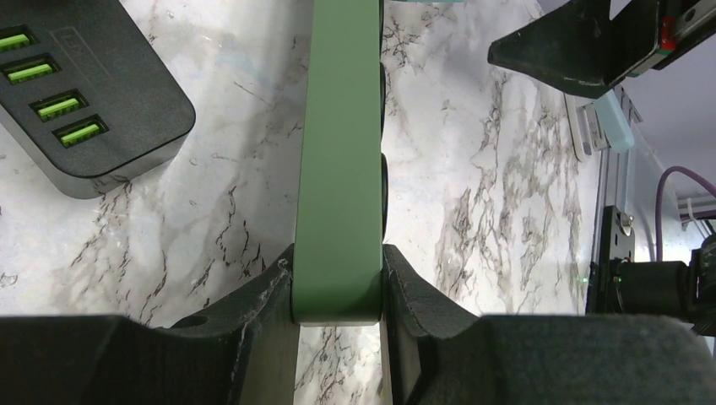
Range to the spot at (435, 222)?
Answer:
Looks like 254 mm.
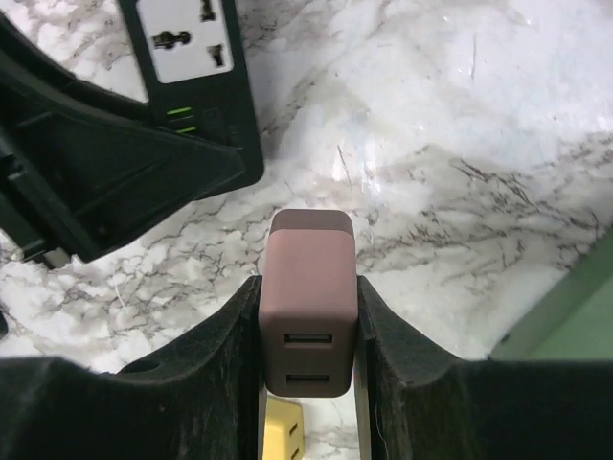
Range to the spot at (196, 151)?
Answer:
Looks like 200 mm.
